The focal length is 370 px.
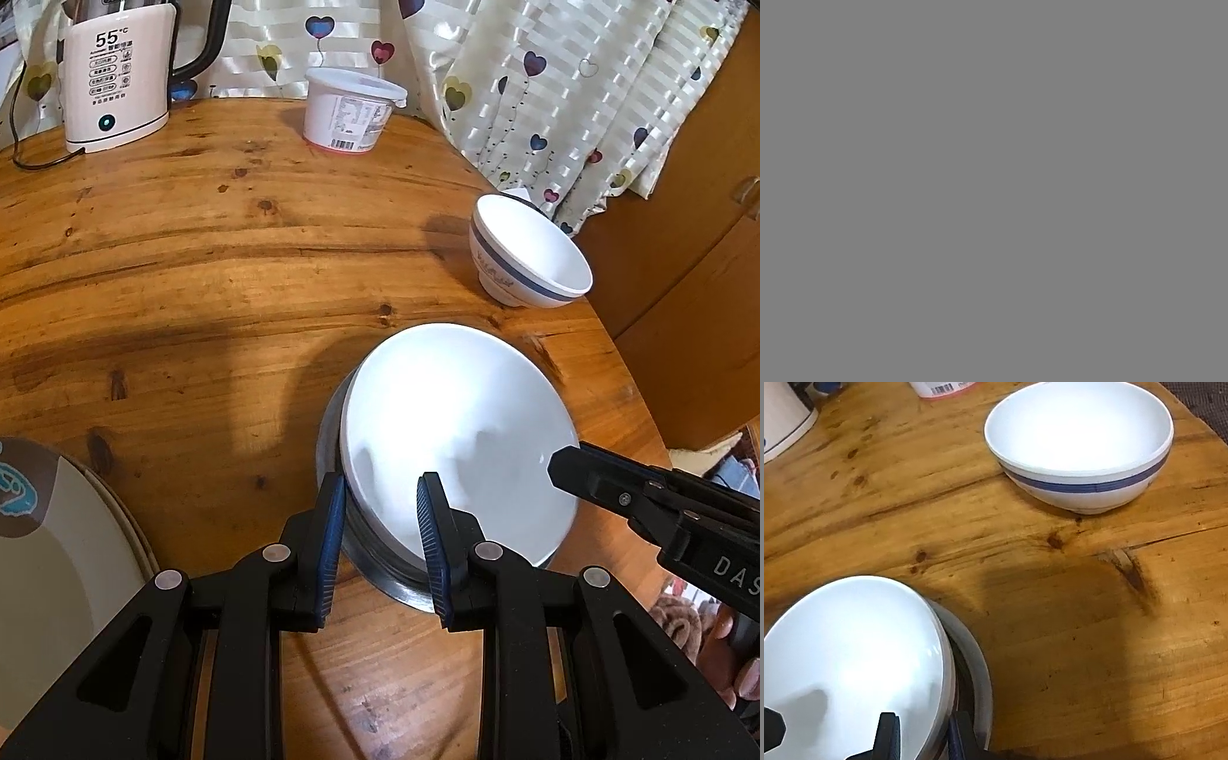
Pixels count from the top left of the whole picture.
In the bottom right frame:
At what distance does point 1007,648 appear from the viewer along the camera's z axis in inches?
7.49

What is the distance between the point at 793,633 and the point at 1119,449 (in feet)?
0.734

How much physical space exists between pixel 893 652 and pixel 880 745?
0.249ft

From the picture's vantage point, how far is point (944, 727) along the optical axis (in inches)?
4.73

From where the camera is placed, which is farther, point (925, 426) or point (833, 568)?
point (925, 426)

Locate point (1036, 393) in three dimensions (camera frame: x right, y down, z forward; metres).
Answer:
(0.033, -0.122, 0.231)

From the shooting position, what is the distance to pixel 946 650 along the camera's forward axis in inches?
5.22

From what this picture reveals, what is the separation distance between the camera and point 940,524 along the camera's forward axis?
26.1cm

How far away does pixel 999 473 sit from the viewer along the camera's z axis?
281mm

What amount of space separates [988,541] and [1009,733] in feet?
0.405

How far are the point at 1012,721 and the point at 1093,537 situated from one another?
0.119 meters

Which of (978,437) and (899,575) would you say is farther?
(978,437)

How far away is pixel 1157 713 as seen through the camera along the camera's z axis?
0.152 metres

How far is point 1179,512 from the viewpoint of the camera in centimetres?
21.8

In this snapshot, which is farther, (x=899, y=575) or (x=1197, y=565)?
(x=899, y=575)

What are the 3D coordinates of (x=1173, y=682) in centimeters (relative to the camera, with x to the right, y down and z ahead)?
(8.9, 4.9, 15.9)

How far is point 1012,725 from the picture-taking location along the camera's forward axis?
165 millimetres
